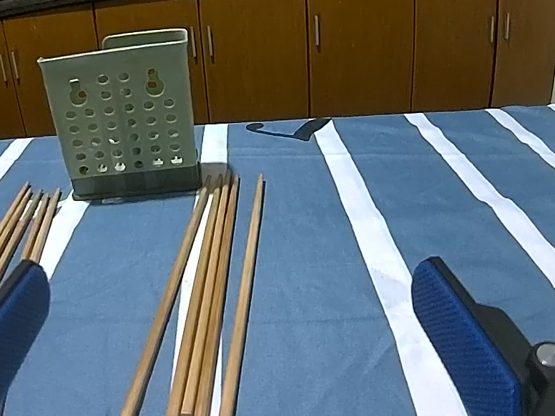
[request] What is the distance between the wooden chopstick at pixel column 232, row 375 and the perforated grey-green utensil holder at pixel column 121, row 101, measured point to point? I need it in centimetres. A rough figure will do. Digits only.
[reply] 25
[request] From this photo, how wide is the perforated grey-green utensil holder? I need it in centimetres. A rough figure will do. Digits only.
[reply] 13
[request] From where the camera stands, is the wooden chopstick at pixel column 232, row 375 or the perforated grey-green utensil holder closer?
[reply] wooden chopstick
